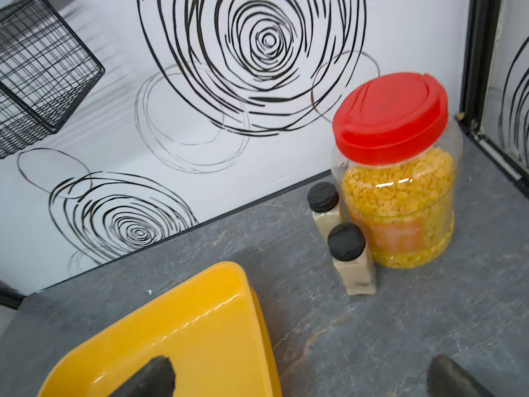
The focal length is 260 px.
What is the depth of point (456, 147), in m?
0.258
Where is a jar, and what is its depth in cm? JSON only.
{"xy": [397, 135], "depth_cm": 22.6}
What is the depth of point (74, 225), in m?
0.608
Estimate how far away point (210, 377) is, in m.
0.371
